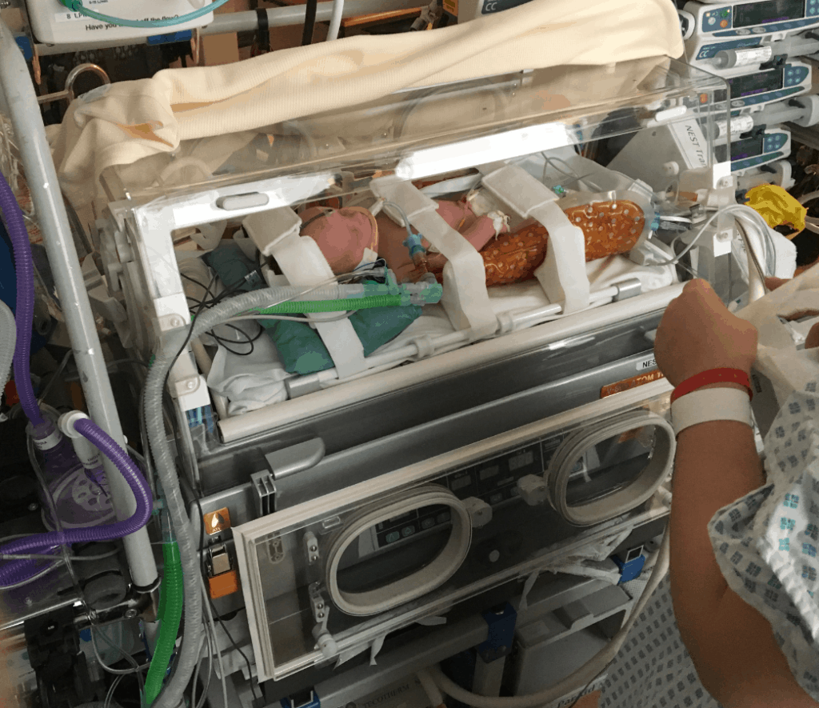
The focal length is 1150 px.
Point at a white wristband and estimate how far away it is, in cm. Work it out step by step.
Pixel: (711, 407)
Edge pixels: (671, 412), (750, 402)
Size in pixels = sqrt((750 - 671)**2 + (412 - 402)**2) = 80 px
Actual size ~ 6.8 cm
Depth = focal length * actual size / size in pixels = 1150 * 6.8 / 80 = 97.8 cm
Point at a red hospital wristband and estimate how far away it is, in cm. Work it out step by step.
Pixel: (713, 379)
Edge pixels: (672, 393), (747, 376)
Size in pixels = sqrt((747 - 672)**2 + (393 - 376)**2) = 77 px
Actual size ~ 6.6 cm
Depth = focal length * actual size / size in pixels = 1150 * 6.6 / 77 = 98.6 cm
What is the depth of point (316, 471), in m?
1.178
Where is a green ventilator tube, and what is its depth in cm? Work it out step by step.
Pixel: (168, 621)
Edge pixels: (148, 705), (174, 541)
Size in pixels = sqrt((174 - 148)**2 + (705 - 541)**2) = 166 px
Actual size ~ 16.7 cm
Depth = focal length * actual size / size in pixels = 1150 * 16.7 / 166 = 115.7 cm
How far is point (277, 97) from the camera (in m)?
1.272
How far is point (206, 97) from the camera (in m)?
1.265
